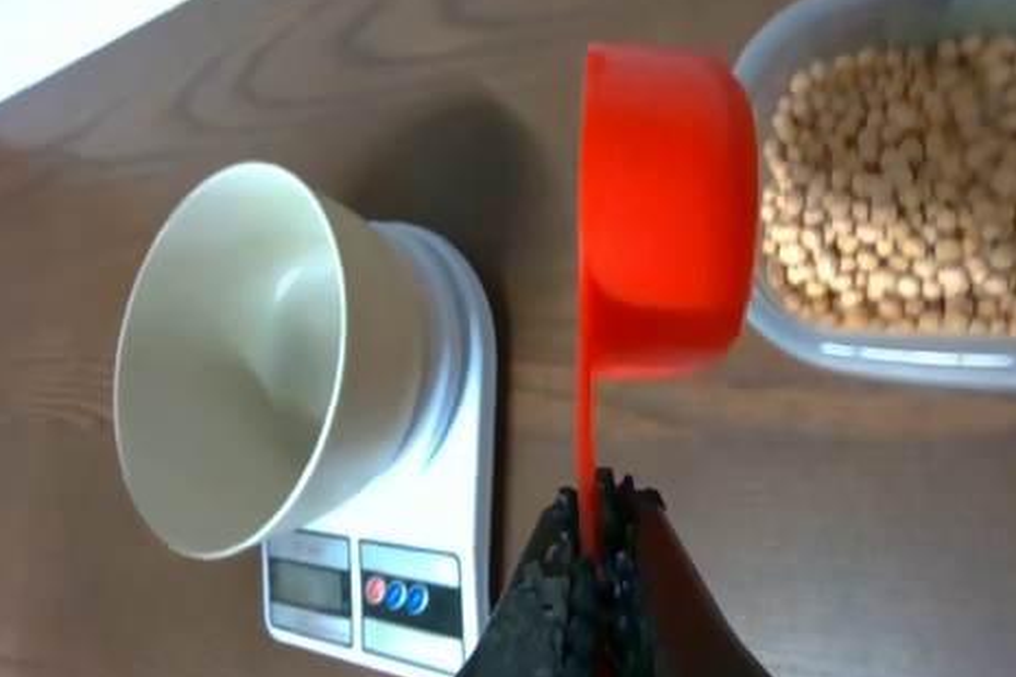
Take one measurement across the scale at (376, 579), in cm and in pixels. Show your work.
Physical size ≈ 20.0 cm
Edges: (349, 659), (475, 280)
Size in the image = sqrt((475 - 349)^2 + (659 - 280)^2) = 399 px
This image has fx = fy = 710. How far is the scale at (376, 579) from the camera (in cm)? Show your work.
Depth = focal length * physical size / size in the image = 710 * 20.0 / 399 = 35.6 cm
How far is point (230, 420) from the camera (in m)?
0.365
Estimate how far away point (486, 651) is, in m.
0.064
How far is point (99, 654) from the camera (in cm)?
49.8
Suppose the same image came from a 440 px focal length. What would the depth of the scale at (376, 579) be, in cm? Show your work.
Depth = focal length * physical size / size in the image = 440 * 20.0 / 399 = 22.1 cm
